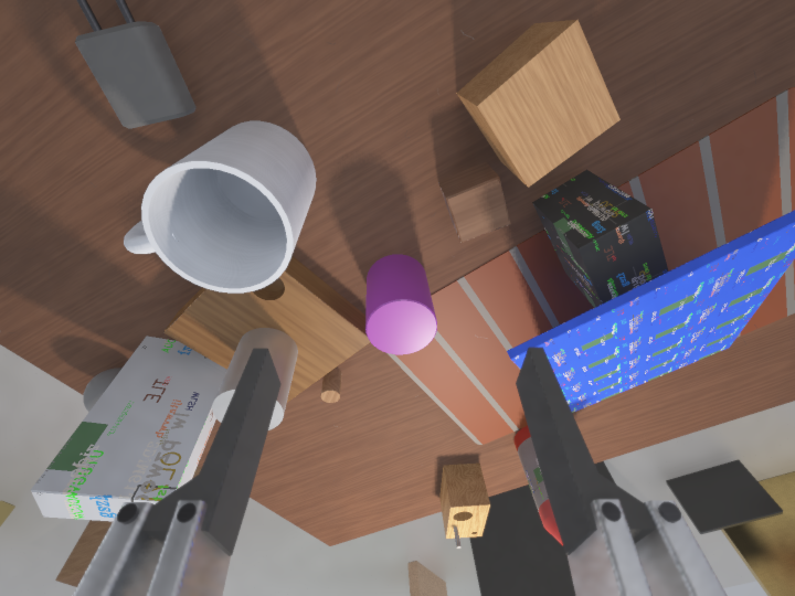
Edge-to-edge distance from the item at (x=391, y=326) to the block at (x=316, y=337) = 2.0 cm
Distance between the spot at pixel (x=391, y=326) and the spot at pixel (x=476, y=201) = 10.2 cm
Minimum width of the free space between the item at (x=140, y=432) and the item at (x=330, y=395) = 8.5 cm
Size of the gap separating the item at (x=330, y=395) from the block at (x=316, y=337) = 1.2 cm
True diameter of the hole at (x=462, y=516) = 2.4 cm
